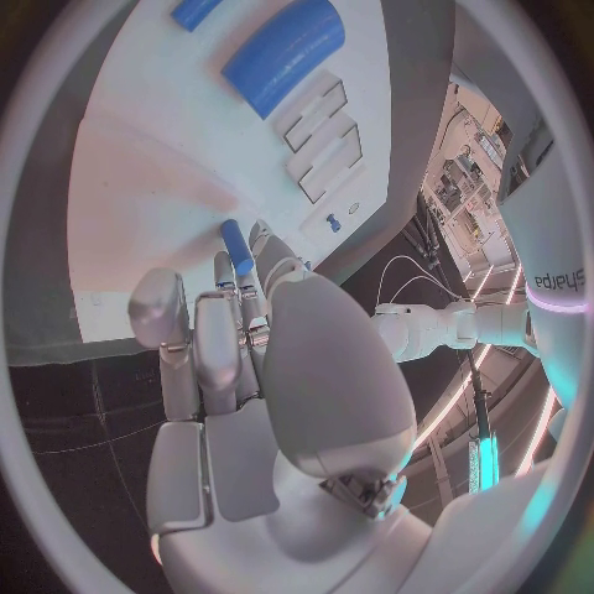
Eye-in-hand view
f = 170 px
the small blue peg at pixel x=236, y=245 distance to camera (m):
0.127
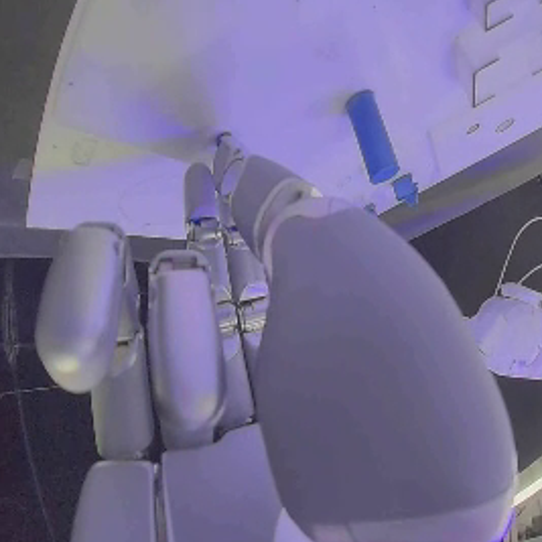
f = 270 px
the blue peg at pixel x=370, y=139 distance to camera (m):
0.122
